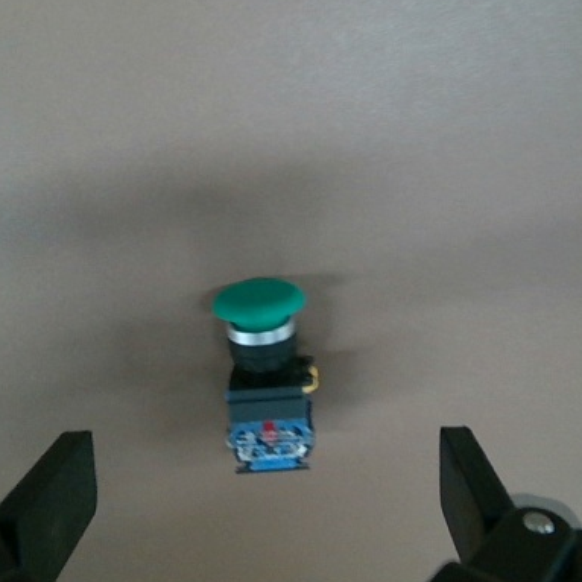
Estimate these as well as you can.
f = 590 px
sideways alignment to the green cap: Left by 0.8 cm.
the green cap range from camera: 24.0 cm.
